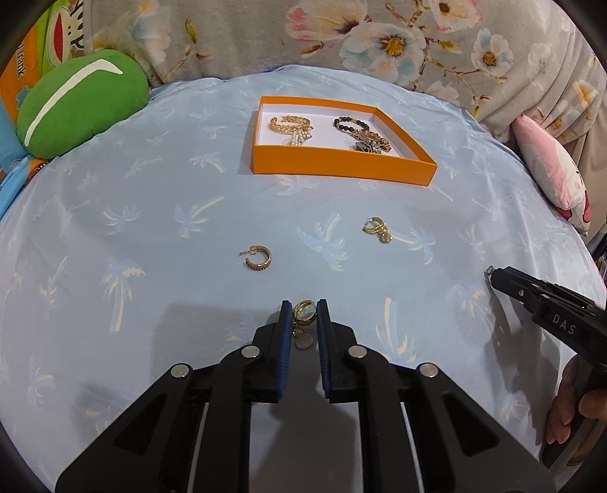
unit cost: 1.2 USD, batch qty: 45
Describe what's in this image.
A black two-jaw gripper holds a small gold piece of jewelry over a light blue patterned cloth, with more jewelry lying around and in a shallow box, and a hand holding a second black tool at the right.
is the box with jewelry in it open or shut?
open
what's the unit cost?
1.2 USD
Of the two, the spot at pixel (345,145) and the gold drop earring at (304,312), which is closest to the camera?
The gold drop earring at (304,312).
Estimate depth: the orange box at (341,167). Give it in centimetres. No need to be exact.
22 centimetres.
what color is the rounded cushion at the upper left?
green with a white stripe
